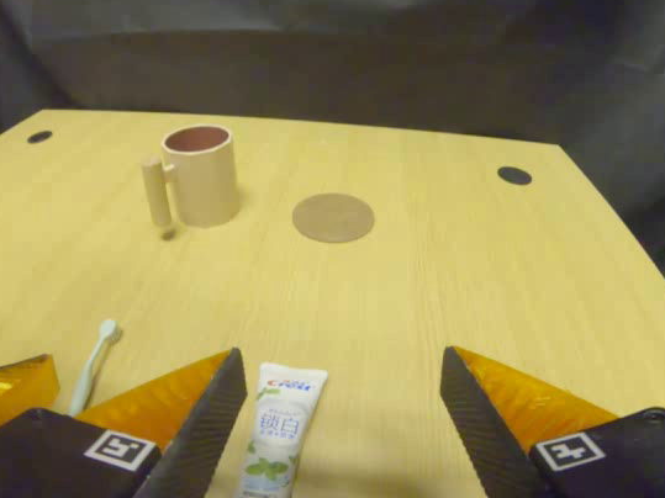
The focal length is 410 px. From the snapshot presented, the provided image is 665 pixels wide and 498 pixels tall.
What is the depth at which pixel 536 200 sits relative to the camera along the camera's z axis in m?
0.471

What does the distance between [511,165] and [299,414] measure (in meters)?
0.494

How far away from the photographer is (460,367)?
0.138m

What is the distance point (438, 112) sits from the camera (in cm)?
60.0

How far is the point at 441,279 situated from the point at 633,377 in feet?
0.726

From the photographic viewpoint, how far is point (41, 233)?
37.7 centimetres

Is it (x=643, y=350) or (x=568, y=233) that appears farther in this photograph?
(x=568, y=233)

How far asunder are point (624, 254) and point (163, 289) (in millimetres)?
507

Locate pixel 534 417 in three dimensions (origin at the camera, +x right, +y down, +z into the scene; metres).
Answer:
(0.057, 0.059, 0.095)

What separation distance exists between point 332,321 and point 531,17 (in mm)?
561

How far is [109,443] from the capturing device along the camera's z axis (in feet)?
0.249

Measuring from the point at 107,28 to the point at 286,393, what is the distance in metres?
0.738

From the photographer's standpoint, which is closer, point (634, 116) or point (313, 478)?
point (313, 478)

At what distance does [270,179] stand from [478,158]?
312mm

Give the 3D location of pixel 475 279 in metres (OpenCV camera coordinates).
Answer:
(0.137, 0.037, 0.365)

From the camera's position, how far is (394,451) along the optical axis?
0.771ft

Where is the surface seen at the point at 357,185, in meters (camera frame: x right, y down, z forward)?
(0.031, -0.089, 0.486)

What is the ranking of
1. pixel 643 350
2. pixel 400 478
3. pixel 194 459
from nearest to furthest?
1. pixel 194 459
2. pixel 400 478
3. pixel 643 350

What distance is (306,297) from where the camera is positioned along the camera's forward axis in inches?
13.56

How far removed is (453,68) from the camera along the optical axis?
537 millimetres

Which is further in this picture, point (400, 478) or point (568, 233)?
point (568, 233)

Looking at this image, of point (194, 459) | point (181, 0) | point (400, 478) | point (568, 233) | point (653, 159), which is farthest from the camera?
point (653, 159)

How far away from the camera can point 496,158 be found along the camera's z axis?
55.8cm
